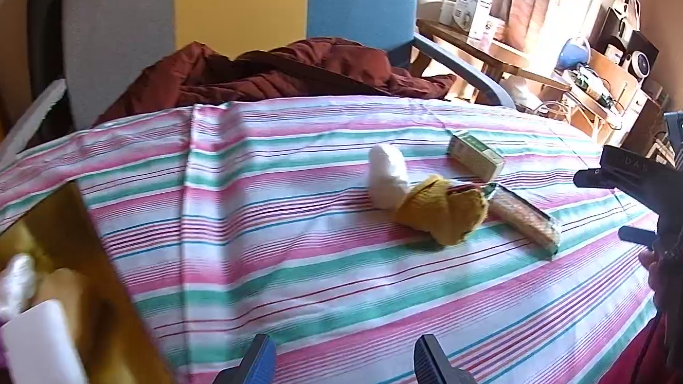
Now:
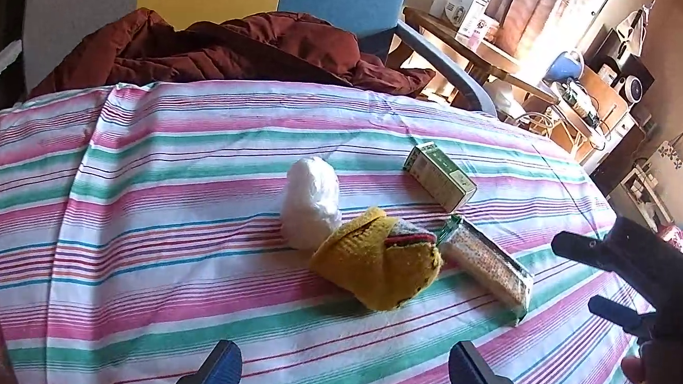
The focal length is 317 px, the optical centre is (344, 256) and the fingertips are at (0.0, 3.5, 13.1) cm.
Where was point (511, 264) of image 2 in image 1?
[541, 214]
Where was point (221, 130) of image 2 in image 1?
[301, 133]
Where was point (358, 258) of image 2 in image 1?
[429, 204]
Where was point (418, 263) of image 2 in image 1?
[472, 203]
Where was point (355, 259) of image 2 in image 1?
[428, 205]
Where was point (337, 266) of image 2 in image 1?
[414, 213]
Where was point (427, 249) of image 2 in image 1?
[476, 193]
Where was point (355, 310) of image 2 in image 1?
[431, 246]
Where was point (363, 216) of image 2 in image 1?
[427, 179]
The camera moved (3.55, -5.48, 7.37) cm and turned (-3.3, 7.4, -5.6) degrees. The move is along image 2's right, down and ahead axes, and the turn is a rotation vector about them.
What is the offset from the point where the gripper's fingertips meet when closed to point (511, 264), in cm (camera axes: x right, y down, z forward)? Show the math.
Match in image 1: (541, 214)
Lens distortion: too large to triangulate
Depth by eye ≈ 26.1 cm
Right of the camera ≈ 15.4 cm
Down from the camera ≈ 0.8 cm
Offset = (right, down, depth) − fingertips = (15.4, 0.8, 26.1) − (0.0, 3.5, 13.1) = (15.4, -2.7, 13.0) cm
If I closed now, would that point be between the fingertips? no
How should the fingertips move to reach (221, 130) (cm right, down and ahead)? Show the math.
Match in image 1: (301, 133)
Lens distortion: too large to triangulate
Depth by eye ≈ 26.6 cm
Right of the camera ≈ -11.5 cm
Down from the camera ≈ -11.9 cm
Offset = (right, down, depth) − fingertips = (-11.5, -11.9, 26.6) − (0.0, 3.5, 13.1) = (-11.5, -15.4, 13.5) cm
If I closed now, would that point be between the fingertips? no
